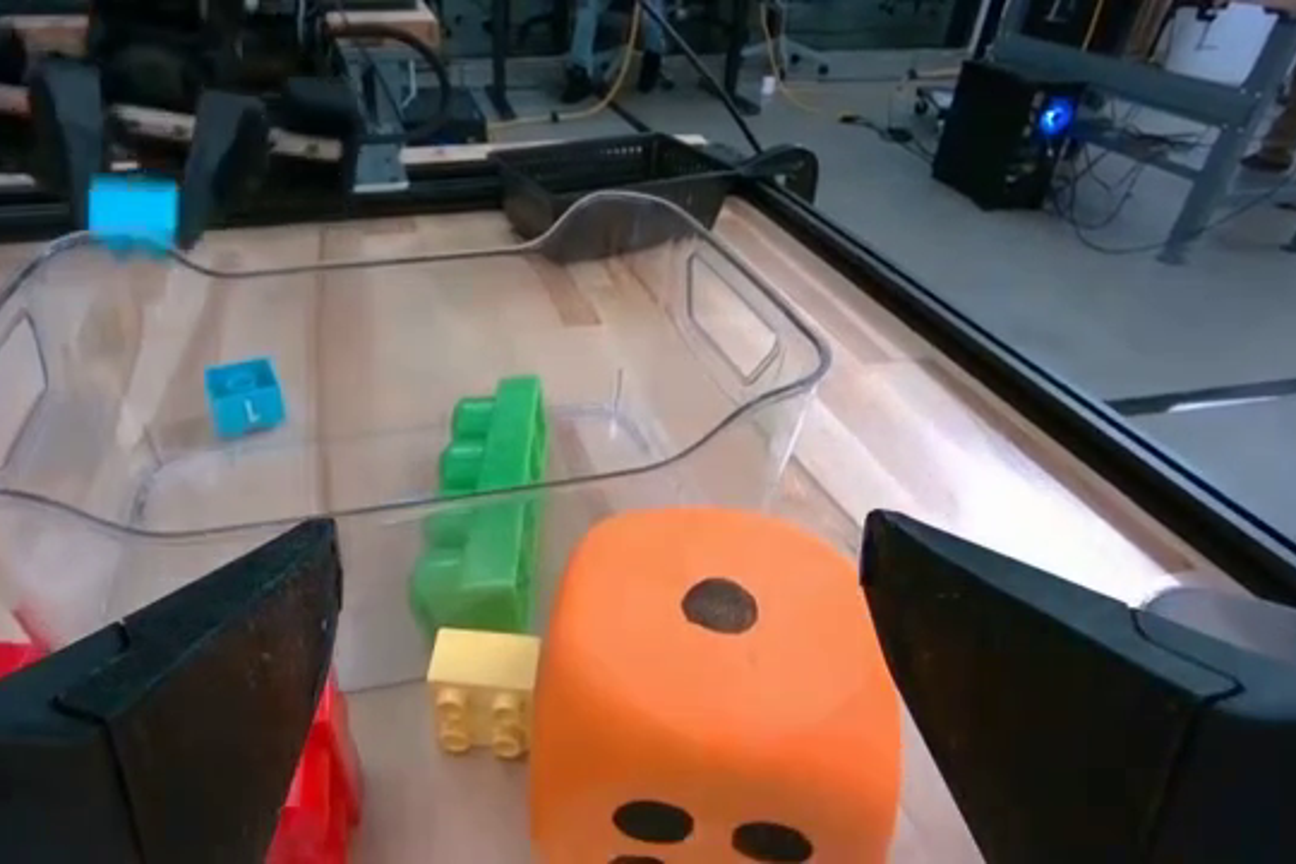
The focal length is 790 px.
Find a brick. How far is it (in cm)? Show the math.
Position in the image: (133, 212)
Edges: (87, 214), (176, 214)
Apparent size = 176 - 87 = 89 px
Real size ~ 3.5 cm
Depth = focal length * real size / apparent size = 790 * 3.5 / 89 = 31.1 cm
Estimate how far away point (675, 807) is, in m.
0.165
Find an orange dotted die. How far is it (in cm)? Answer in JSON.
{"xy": [706, 661], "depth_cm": 17.2}
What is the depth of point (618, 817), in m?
0.171
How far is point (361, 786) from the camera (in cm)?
23.6
